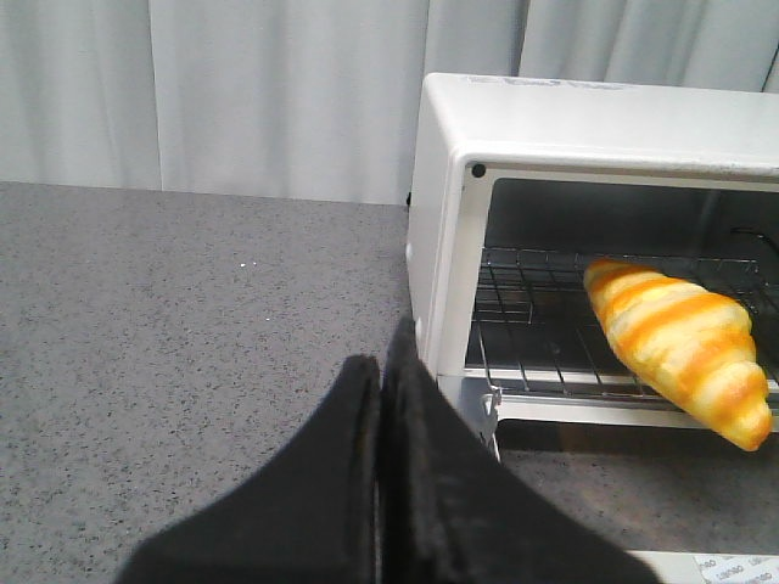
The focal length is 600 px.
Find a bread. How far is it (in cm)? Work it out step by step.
Location: (677, 333)
Endpoints: (652, 387), (717, 294)
Size in the image = √((717 - 652)² + (387 - 294)²) = 113 px
True size ≈ 6.8 cm
Depth = focal length × true size / size in the image = 600 × 6.8 / 113 = 36.1 cm
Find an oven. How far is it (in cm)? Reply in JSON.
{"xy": [544, 177], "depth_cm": 33.5}
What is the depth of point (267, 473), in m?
0.073
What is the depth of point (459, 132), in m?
0.350
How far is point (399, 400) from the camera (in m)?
0.102
